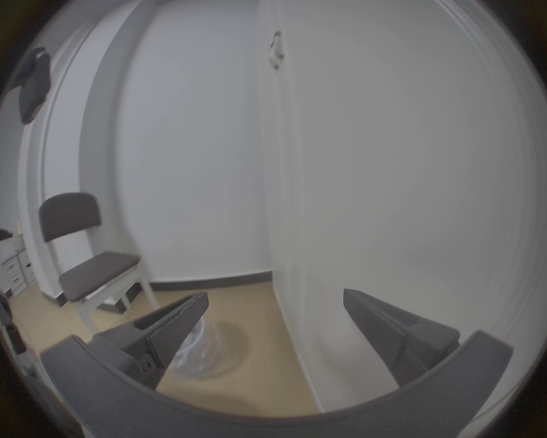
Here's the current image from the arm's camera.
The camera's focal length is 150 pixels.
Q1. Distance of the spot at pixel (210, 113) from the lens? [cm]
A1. About 72.9 centimeters.

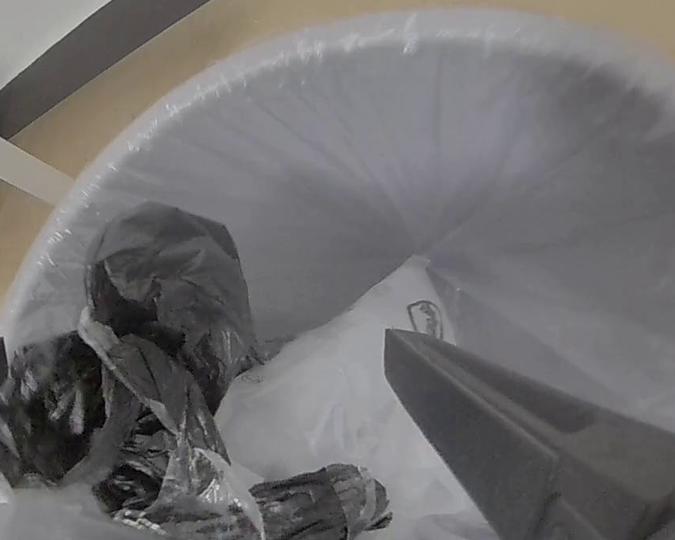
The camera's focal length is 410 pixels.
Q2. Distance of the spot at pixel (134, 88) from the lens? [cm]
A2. About 49.6 centimeters.

